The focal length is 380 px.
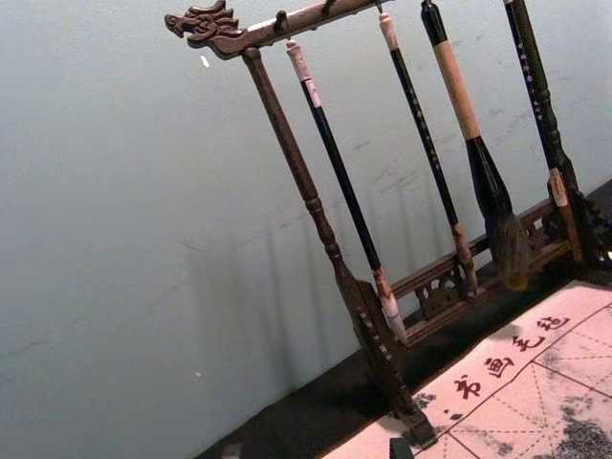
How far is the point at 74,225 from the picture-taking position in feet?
1.092

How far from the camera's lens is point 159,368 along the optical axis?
369mm

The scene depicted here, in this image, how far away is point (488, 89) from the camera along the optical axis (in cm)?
44.4

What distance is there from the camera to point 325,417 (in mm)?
274

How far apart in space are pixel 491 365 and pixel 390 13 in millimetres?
352

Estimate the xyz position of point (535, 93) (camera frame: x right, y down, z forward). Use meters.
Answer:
(0.175, -0.101, 0.288)

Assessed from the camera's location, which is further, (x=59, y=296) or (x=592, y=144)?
(x=592, y=144)

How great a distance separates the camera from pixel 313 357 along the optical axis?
1.344ft

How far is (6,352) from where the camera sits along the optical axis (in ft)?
1.081

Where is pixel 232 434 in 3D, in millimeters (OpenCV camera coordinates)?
(-60, 170, 302)

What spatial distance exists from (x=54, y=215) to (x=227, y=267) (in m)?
0.158

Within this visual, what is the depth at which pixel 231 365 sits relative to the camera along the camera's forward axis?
15.33 inches

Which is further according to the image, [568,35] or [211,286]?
[568,35]

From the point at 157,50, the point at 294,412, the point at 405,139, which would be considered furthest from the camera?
the point at 405,139

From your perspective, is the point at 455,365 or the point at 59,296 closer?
the point at 455,365

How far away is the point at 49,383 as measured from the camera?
0.342 metres

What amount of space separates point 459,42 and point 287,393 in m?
0.436

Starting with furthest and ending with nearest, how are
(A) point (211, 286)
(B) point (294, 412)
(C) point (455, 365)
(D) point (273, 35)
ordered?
(A) point (211, 286) > (B) point (294, 412) > (C) point (455, 365) > (D) point (273, 35)

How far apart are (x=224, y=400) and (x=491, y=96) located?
45.7 centimetres

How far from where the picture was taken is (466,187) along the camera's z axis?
446mm

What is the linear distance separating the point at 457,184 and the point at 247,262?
0.260 metres

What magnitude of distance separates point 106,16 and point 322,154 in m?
0.226

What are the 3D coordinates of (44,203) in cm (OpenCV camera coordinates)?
(-22.8, -1.8, 32.4)
